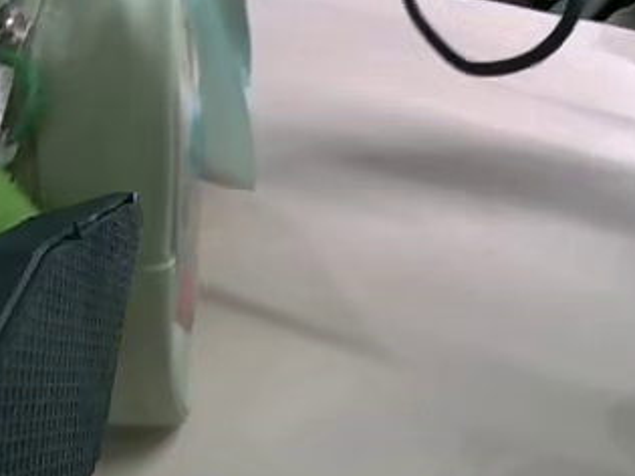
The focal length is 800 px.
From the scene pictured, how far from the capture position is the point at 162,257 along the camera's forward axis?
0.684ft

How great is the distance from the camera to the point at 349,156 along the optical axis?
431mm

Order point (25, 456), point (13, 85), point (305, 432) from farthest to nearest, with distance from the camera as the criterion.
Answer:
point (305, 432) → point (13, 85) → point (25, 456)

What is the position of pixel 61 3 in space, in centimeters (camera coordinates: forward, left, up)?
(18.8, 6.2, 5.7)

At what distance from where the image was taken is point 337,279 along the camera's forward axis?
0.337 metres

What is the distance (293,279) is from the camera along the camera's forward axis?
334 millimetres

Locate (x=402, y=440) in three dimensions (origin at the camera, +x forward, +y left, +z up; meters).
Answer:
(0.265, -0.027, -0.066)

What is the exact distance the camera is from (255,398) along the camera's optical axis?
0.275 m

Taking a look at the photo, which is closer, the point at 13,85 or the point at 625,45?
the point at 13,85

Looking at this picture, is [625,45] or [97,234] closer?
[97,234]

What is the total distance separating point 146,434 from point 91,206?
0.177 meters

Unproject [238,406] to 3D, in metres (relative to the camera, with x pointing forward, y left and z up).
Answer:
(0.270, 0.026, -0.056)

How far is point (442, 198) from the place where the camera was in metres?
0.403

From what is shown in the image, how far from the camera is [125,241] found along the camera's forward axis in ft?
0.329

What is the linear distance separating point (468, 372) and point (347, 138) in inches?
7.48

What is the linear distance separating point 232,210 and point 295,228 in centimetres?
3.2

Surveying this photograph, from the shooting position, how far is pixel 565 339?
1.046ft

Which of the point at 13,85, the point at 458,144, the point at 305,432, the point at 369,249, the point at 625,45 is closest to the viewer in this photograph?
the point at 13,85

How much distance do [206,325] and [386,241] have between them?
10.1 cm

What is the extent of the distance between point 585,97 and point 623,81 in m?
0.058

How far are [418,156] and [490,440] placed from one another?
0.668 ft

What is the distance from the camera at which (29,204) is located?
0.188m

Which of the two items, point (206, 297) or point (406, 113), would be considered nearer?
point (206, 297)
